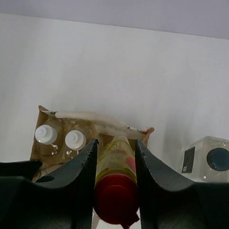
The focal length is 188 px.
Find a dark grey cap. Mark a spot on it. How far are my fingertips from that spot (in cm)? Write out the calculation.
Where the fingertips would meet: at (116, 141), depth ≈ 14.9 cm
Dark grey cap: at (210, 160), depth ≈ 28.6 cm
Ahead = object depth - fingertip depth = 28.6 - 14.9 = 13.7 cm
Right of the fingertips ≈ 14.0 cm
Down from the fingertips ≈ 4.7 cm
Total distance = sqrt(ahead^2 + right^2 + down^2) = sqrt(13.7^2 + 14.0^2 + 4.7^2) = 20.1 cm
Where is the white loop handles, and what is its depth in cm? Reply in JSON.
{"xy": [88, 117], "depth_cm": 34.7}
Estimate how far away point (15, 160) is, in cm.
47.3
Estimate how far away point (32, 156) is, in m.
0.330
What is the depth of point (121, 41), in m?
0.569
